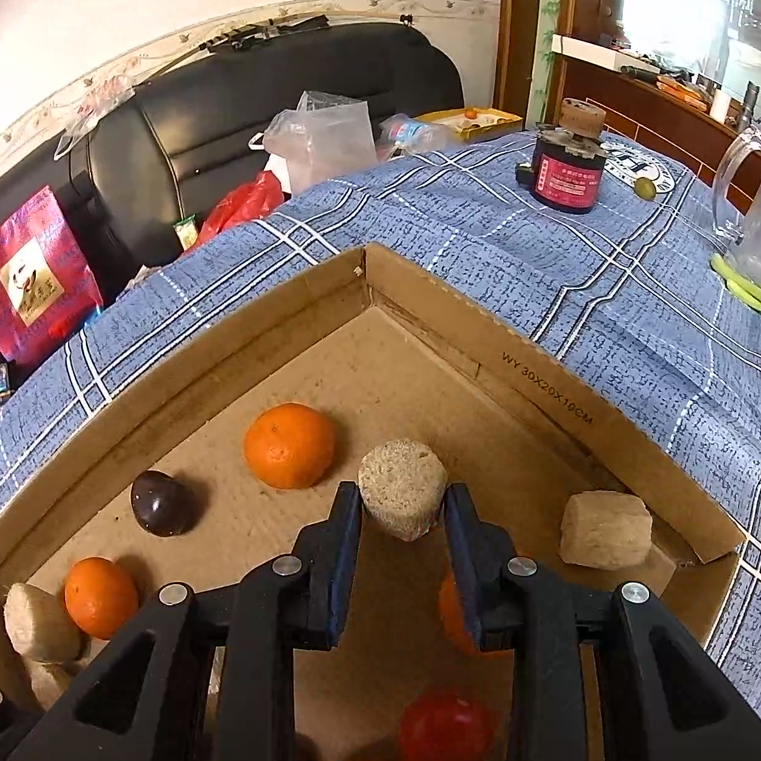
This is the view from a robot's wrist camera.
the orange at (x=289, y=446) aperture needed (inches):
1.2
camera depth of the orange at (x=289, y=446) (inches):
4.8
